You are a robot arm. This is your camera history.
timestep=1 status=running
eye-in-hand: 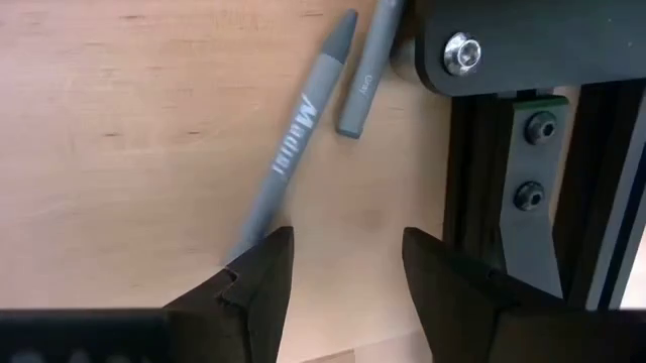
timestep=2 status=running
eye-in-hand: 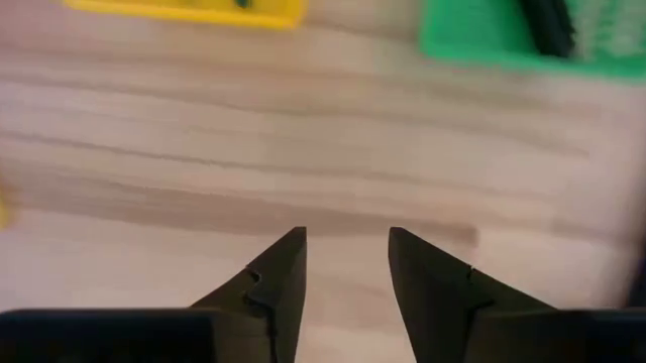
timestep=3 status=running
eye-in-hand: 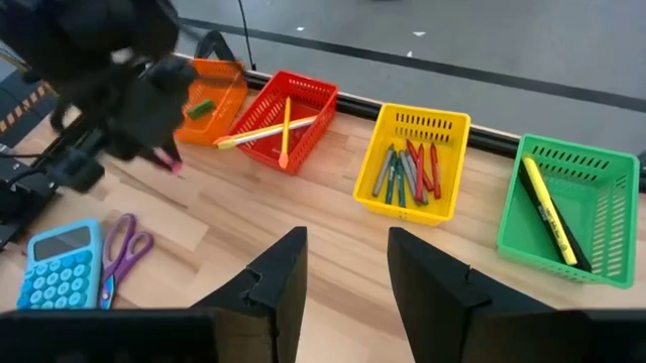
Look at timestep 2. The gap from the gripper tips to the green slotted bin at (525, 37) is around 18 cm.
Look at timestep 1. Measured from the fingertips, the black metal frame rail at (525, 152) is 6 cm away.
